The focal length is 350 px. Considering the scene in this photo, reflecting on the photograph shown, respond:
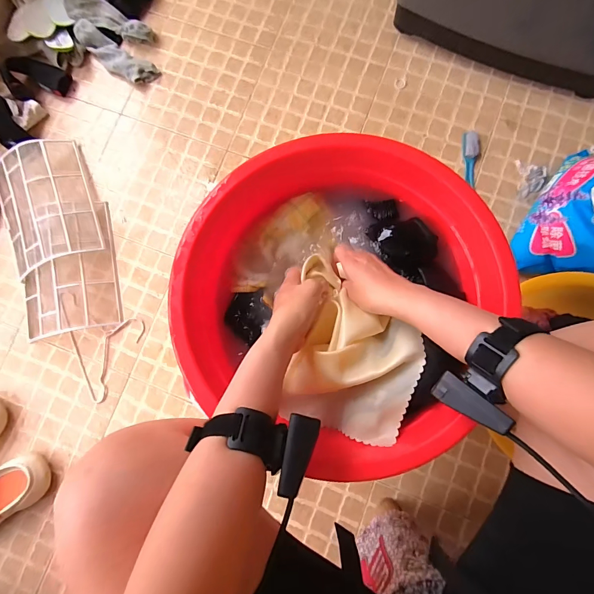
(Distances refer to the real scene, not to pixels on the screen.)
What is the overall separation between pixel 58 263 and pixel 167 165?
0.355 meters

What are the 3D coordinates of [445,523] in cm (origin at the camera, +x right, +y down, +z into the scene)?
(31.5, 47.9, 73.6)

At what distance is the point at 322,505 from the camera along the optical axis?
76.1cm

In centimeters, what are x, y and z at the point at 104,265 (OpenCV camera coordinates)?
(-47.3, -7.7, 85.2)

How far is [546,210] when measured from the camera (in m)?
0.706

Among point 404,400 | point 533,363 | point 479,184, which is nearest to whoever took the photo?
point 533,363

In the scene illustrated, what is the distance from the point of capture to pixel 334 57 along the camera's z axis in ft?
2.924

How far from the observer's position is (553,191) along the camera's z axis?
71.5 cm

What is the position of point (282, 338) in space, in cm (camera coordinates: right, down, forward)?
(-1.5, 4.4, 36.5)

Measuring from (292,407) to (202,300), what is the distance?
0.588 ft

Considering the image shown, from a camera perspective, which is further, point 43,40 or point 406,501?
point 43,40

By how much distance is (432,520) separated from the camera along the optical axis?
74.7 cm

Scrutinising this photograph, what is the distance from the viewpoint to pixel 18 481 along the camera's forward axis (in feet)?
2.590

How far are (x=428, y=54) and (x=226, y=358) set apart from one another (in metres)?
0.909

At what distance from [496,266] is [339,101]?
68.0 centimetres

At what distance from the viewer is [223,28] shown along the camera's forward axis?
920 mm

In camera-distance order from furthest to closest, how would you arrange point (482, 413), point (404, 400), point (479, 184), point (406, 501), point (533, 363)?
point (479, 184) → point (406, 501) → point (404, 400) → point (482, 413) → point (533, 363)

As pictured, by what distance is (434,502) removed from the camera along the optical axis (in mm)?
752

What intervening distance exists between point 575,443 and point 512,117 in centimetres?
85.6

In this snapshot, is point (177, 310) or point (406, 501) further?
point (406, 501)

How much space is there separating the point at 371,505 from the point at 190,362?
1.935 feet

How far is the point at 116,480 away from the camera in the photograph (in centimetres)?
29.4

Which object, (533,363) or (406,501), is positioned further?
(406,501)
